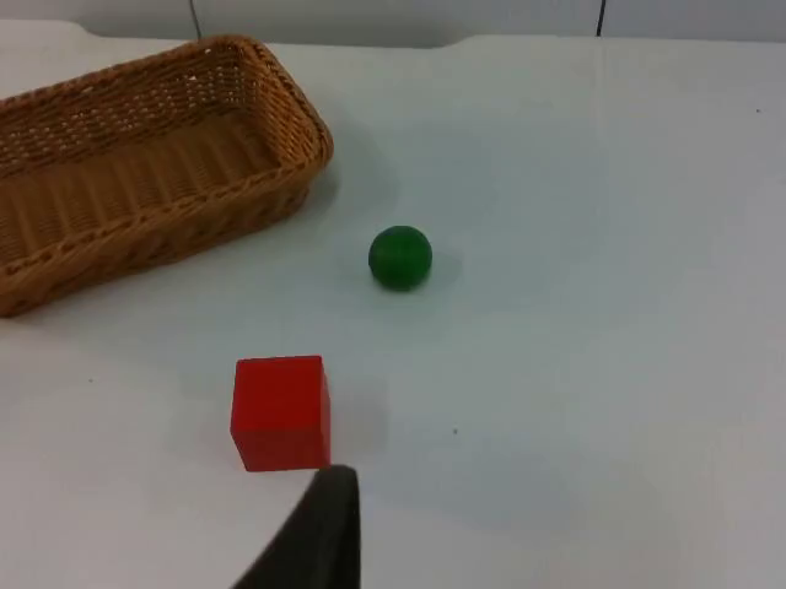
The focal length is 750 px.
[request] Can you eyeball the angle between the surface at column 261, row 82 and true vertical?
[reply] 17°
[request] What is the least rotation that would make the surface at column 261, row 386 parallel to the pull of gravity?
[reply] 89°
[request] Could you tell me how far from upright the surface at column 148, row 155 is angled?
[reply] 90°
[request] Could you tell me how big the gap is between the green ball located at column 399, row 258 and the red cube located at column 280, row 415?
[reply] 9.4 cm
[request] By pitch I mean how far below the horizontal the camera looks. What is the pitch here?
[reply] 49°
